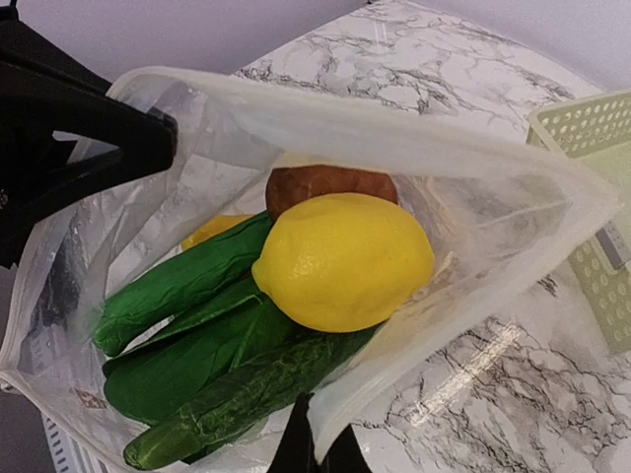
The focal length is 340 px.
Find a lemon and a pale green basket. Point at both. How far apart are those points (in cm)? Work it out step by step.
Lemon: pixel (345, 256), depth: about 13.9 cm
Pale green basket: pixel (588, 130), depth: about 24.8 cm
Offset in the image plane: about 28.7 cm
Depth offset = 24.8 - 13.9 = 10.9 cm
Straight-line distance = sqrt(offset in the image plane^2 + depth offset^2) = sqrt(28.7^2 + 10.9^2) = 30.7 cm
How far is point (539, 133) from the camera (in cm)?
21.4
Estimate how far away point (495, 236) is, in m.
0.262
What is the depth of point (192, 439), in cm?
10.6
